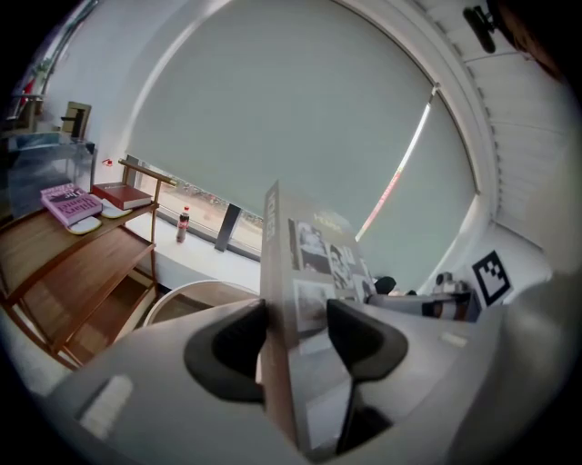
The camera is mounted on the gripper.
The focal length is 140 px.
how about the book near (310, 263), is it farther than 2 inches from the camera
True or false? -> True
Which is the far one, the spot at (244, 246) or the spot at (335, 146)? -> spot at (244, 246)
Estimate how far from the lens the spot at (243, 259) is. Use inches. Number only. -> 37.5
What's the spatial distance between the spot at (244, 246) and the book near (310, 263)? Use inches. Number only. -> 38.2
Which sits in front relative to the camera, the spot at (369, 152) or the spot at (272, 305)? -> spot at (272, 305)
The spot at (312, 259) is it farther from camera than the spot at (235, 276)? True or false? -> False
